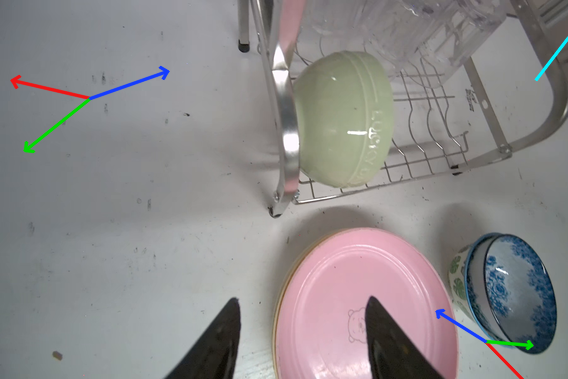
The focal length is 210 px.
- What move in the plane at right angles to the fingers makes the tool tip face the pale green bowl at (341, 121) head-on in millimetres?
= 31 to the right, then 56 up
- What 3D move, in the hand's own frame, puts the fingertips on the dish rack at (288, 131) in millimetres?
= 7 to the left, then 55 up, then 74 forward
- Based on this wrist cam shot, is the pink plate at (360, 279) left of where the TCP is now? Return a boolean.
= false
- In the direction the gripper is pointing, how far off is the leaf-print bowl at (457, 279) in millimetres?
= 124
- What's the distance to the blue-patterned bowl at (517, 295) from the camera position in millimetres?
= 282
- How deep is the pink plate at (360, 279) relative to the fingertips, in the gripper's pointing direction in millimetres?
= 117
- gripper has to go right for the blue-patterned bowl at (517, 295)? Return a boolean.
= true
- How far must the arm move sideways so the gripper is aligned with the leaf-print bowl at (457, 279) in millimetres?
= 196 to the right
